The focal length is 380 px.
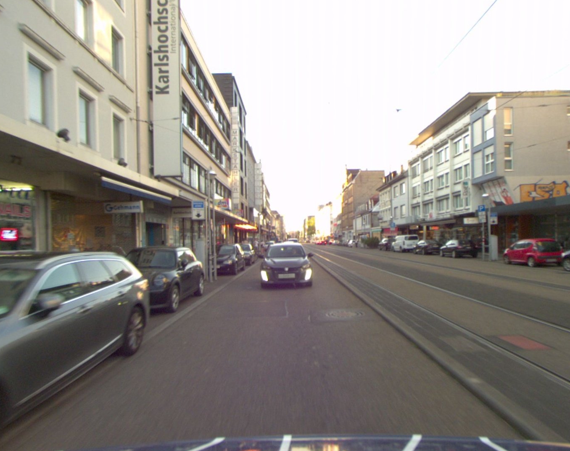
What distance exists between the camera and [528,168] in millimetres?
30507

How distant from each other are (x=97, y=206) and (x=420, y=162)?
1735 inches

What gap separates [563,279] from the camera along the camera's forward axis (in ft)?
47.8

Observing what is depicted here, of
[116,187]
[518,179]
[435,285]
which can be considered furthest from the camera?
[518,179]

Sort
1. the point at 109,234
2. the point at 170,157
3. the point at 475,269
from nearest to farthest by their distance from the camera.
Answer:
the point at 109,234, the point at 170,157, the point at 475,269

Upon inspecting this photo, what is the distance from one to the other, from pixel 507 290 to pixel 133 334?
33.6 feet

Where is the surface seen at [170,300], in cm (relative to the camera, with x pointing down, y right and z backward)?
(161, -247, -816)

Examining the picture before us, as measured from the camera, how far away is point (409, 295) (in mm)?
10426

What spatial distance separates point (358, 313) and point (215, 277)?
8.18 m

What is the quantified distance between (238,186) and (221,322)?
36195mm

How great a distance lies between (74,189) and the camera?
10521 mm

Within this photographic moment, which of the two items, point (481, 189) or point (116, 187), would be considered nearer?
point (116, 187)

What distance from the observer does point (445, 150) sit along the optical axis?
138ft

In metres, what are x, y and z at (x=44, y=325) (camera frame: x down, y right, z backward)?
(0.88, -2.12, -3.33)

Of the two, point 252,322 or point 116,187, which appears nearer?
point 252,322

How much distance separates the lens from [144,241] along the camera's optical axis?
668 inches

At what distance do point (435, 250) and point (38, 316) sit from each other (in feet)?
116

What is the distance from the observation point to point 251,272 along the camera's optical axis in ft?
66.6

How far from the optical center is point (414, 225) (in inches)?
1930

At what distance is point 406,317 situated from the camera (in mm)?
7461

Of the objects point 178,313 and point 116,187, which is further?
point 116,187

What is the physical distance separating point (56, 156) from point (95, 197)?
3892 mm

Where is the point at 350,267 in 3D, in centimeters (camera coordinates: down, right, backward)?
(227, 345, -2015)
